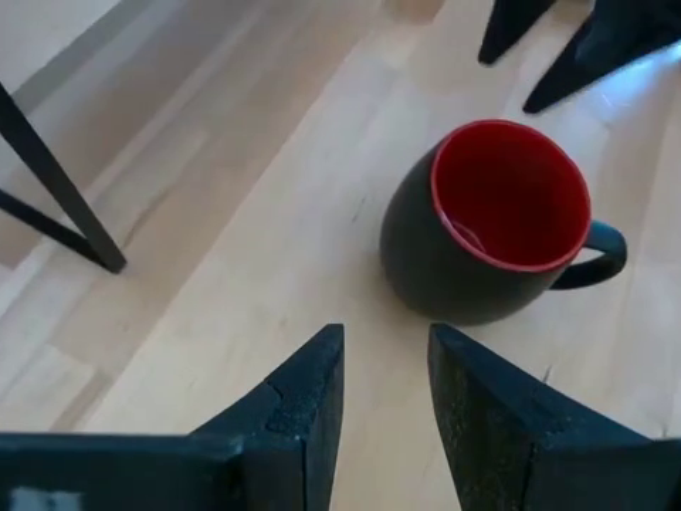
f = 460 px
Question: What would you say the width of the mug is (mm)? Tell me briefly.
Answer: Around 113 millimeters across.

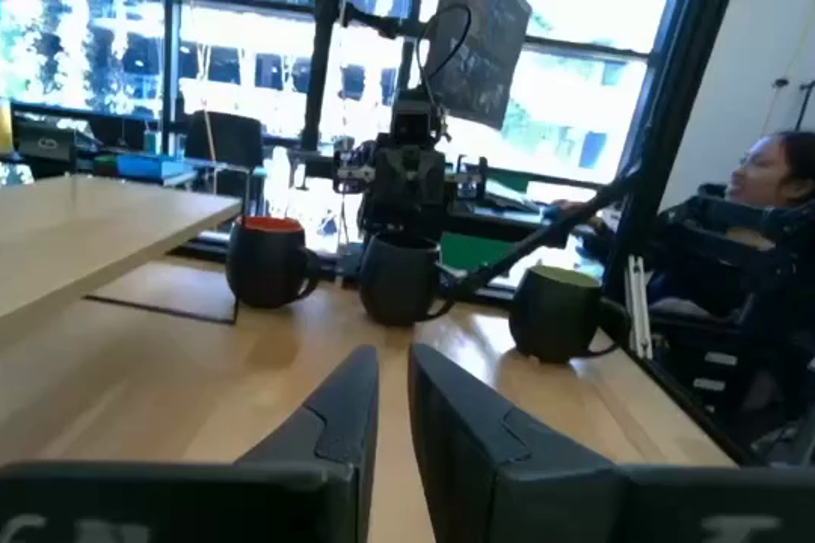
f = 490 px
Question: What would you say the width of the black-inside mug at <402, 270> is (mm)? Tell me briefly.
Answer: Around 111 millimeters across.

